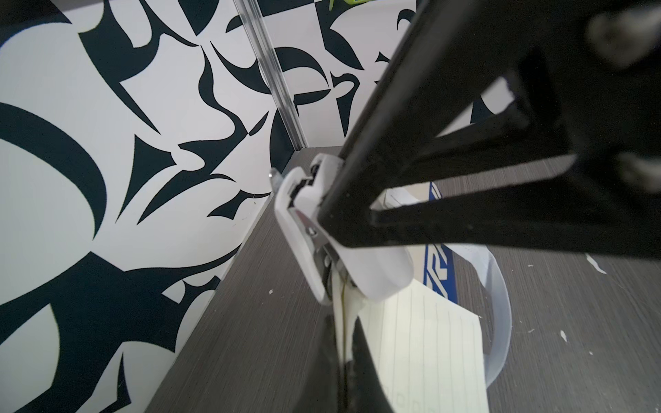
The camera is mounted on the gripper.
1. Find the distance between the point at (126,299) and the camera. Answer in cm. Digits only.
30.9
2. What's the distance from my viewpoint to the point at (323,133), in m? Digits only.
0.668
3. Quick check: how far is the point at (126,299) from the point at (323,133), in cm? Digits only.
53.0
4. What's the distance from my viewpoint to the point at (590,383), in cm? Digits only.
23.2
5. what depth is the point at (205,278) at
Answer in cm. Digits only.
41.6
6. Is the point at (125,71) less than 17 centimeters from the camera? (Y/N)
N
